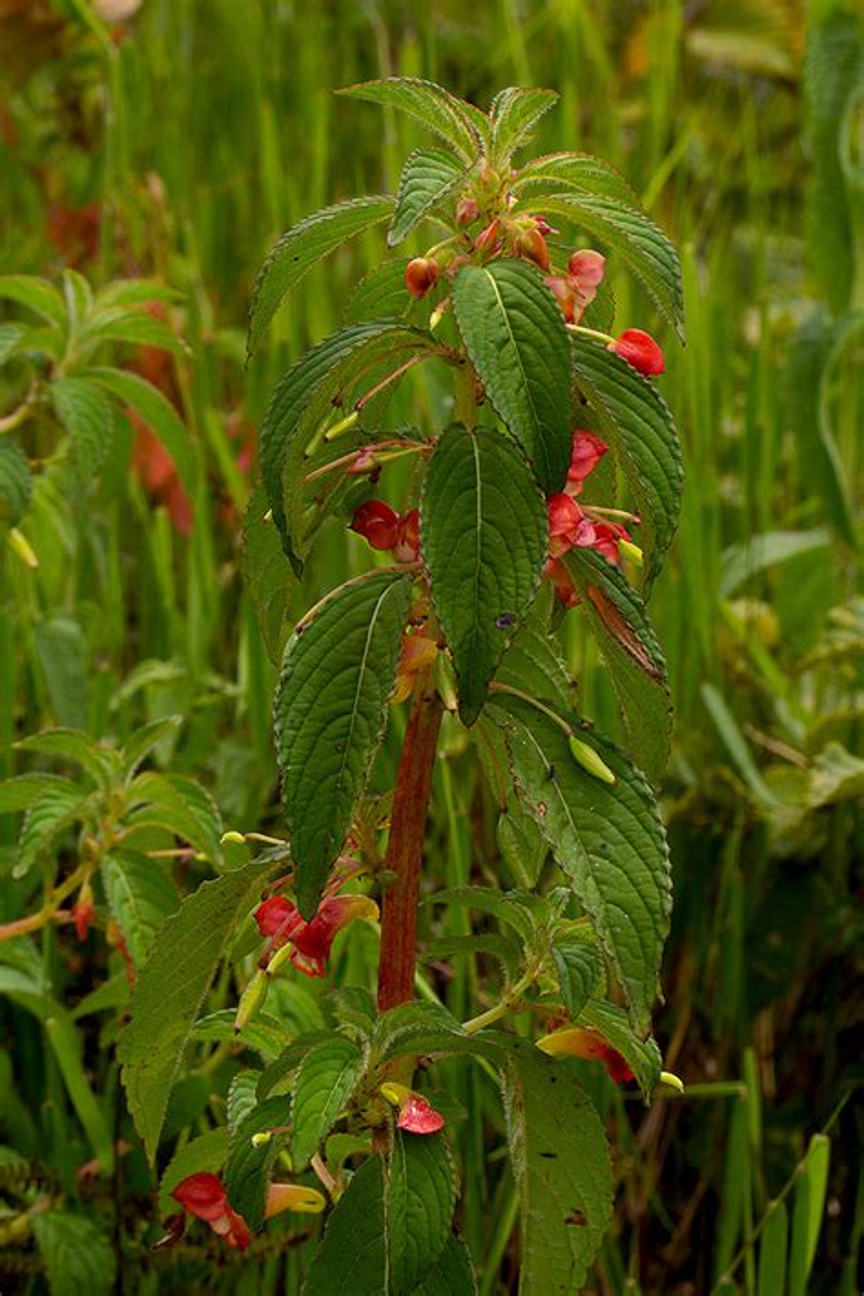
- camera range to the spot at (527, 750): 75.9 cm
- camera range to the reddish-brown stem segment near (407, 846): 78.3 cm
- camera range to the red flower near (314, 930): 78.1 cm
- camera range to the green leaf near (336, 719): 73.4 cm
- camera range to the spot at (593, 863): 73.9 cm
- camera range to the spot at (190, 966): 79.4 cm
